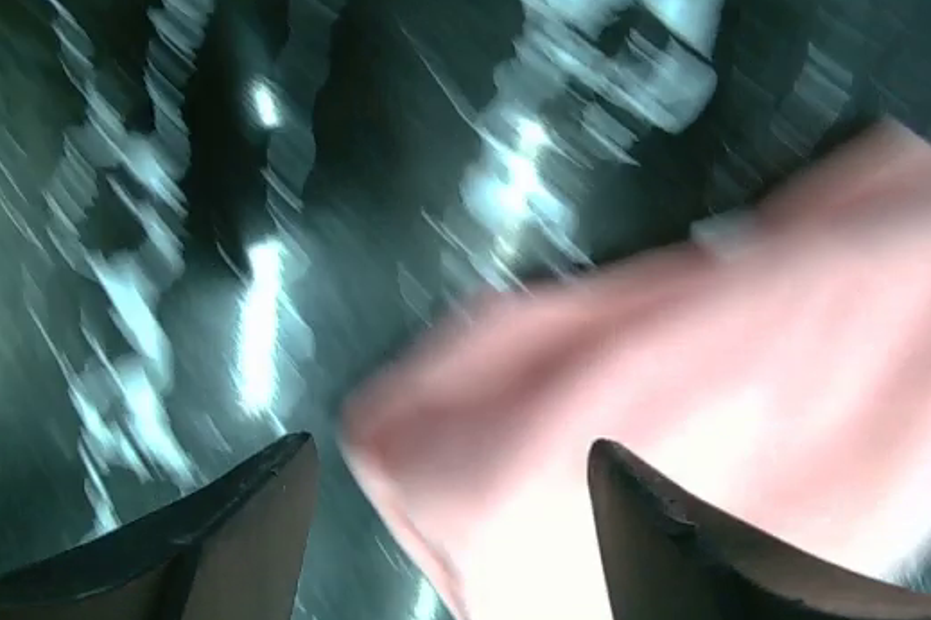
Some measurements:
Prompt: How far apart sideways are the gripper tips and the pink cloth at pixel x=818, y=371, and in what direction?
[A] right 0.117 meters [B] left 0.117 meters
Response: A

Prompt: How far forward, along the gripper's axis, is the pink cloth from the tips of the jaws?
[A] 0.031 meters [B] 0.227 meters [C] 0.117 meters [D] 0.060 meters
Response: D

